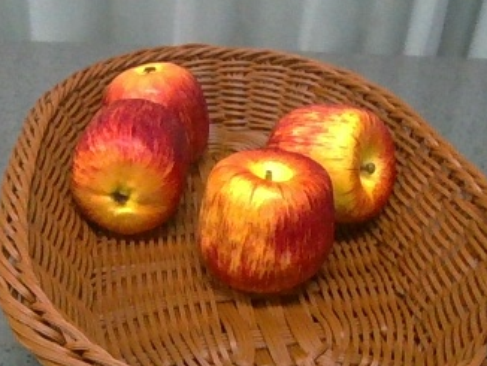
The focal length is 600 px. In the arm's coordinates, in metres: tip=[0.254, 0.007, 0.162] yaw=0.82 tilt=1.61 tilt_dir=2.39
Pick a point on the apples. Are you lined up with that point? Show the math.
Apples: at (266, 221)
Going straight down, the gripper lands: below the image
Offset right in the image ~ 0.033 m
Offset up in the image ~ 0.145 m
Image right, in the arm's axes = (cos(yaw), sin(yaw)) = (cos(0.82), sin(0.82)) = (0.682, 0.731)
Image up, in the arm's axes = (-sin(yaw), cos(yaw)) = (-0.731, 0.682)
Move = offset right * image right + offset up * image up = 0.033 * (0.682, 0.731) + 0.145 * (-0.731, 0.682) = (-0.083, 0.123) m
New position = tip + move = (0.254, 0.007) + (-0.083, 0.123) = (0.171, 0.130) m
Length of the move = sqrt((-0.083)**2 + 0.123**2) = 0.148 m
Lined up (within 0.02 m)? 0.148 >= 0.02, so no
